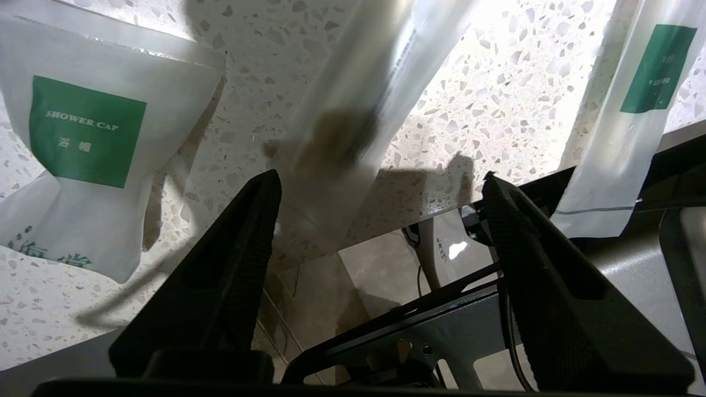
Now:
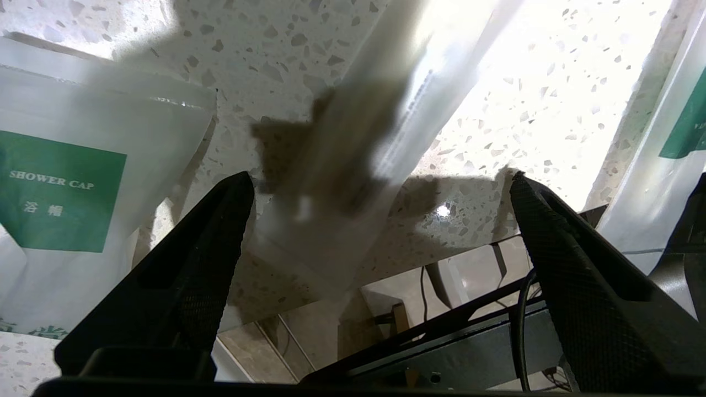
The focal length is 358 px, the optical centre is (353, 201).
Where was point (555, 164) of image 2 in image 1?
[531, 124]
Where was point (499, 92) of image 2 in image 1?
[478, 56]
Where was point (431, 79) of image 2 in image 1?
[415, 37]
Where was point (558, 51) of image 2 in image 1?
[529, 18]
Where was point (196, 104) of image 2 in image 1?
[207, 64]
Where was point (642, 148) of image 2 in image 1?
[606, 104]
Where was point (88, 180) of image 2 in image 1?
[113, 122]
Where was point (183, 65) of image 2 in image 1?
[196, 29]
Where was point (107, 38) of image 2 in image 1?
[130, 3]
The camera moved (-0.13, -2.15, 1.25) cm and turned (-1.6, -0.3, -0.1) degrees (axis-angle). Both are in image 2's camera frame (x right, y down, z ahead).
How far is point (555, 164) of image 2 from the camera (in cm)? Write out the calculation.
Match in image 1: (531, 124)
Lens distortion: small
Corrected for the turn = (531, 124) rotated by (1.6, 0.3, 0.1) degrees = (535, 114)
Shift in y = 114 − 164 = -50 px
Pixels from centre = 114 − 201 = -87 px
Depth = (focal length × move down − pixels from centre × move ahead) ÷ shift = (358 × (-2.15) − (-87) × 1.25) ÷ (-50) = (-769.7 − (-108.75)) ÷ (-50) = -660.95 ÷ (-50) = 13.2 cm
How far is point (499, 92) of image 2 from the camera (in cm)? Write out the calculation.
Match in image 1: (478, 56)
Lens distortion: small
Corrected for the turn = (478, 56) rotated by (1.6, 0.3, 0.1) degrees = (482, 44)
Shift in y = 44 − 92 = -48 px
Pixels from centre = 44 − 201 = -157 px
Depth = (focal length × move down − pixels from centre × move ahead) ÷ shift = (358 × (-2.15) − (-157) × 1.25) ÷ (-48) = (-769.7 − (-196.25)) ÷ (-48) = -573.45 ÷ (-48) = 11.9 cm
